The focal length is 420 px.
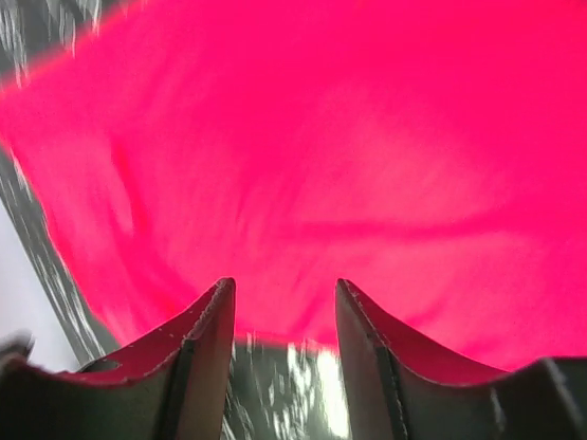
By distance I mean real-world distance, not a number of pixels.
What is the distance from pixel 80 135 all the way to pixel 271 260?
0.266 metres

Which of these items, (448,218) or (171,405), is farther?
(448,218)

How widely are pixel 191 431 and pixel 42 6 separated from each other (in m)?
0.474

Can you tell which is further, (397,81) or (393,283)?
(393,283)

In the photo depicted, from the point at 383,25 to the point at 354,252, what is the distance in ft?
0.523

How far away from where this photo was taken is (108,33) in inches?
14.74

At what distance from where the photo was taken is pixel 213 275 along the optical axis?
1.433 feet

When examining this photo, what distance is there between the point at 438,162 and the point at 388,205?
4.7 cm

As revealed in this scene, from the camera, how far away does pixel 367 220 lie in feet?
1.001

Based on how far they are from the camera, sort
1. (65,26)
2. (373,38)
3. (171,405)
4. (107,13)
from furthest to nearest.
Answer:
(65,26) → (107,13) → (373,38) → (171,405)

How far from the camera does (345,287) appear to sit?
135mm

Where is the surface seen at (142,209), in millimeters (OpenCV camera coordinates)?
(-167, -11, 455)

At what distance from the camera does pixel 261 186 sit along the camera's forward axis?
34.7 cm

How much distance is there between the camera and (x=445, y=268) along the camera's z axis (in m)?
0.287

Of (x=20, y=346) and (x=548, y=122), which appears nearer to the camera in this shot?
(x=548, y=122)

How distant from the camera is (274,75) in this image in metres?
0.297

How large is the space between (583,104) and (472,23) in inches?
2.73

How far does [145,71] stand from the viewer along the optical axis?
14.33 inches

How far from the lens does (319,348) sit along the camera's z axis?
395mm

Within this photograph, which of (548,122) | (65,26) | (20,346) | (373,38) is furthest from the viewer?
(20,346)

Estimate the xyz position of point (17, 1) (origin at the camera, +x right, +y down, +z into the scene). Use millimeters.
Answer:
(-286, -226, 428)

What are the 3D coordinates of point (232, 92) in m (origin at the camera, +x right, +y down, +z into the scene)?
(-0.048, -0.099, 0.324)

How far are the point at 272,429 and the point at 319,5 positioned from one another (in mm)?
465
